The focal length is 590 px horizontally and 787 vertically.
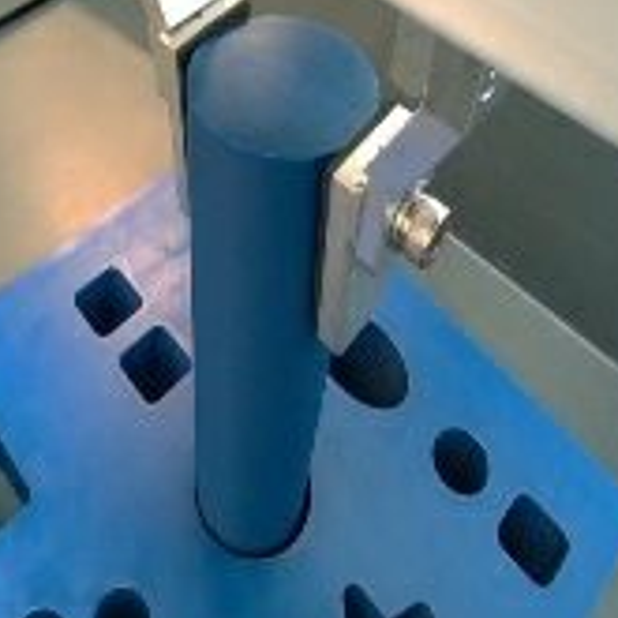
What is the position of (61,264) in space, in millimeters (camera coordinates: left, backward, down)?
(107, -246, -15)

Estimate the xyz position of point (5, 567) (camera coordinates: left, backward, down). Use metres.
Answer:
(0.100, -0.180, 0.064)

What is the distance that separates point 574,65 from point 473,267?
29.4 cm

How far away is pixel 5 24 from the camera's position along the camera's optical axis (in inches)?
16.75

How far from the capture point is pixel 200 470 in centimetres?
17.6

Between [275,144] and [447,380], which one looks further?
[447,380]

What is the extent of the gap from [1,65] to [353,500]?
35.1 centimetres

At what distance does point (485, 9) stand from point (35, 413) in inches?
7.42

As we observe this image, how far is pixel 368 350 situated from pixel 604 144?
14.9cm

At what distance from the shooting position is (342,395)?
237mm

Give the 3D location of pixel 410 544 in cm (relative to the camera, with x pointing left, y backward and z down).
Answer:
(-3.6, -21.0, 6.4)

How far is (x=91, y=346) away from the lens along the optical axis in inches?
8.97

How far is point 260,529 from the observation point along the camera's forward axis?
7.14 inches

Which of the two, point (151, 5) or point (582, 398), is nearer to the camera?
point (151, 5)

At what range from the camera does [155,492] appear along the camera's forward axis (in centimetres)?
20.3

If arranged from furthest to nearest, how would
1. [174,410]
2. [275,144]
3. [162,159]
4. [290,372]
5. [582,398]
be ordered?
[162,159], [582,398], [174,410], [290,372], [275,144]

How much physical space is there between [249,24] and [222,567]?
0.428 feet

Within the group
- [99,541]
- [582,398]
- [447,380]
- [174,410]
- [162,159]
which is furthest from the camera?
[162,159]

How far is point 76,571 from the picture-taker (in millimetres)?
184

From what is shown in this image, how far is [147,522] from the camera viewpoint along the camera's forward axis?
0.645 feet

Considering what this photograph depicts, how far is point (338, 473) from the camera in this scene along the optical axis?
0.720ft

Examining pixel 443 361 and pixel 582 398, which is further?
pixel 582 398

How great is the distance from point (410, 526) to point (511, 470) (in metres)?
0.047
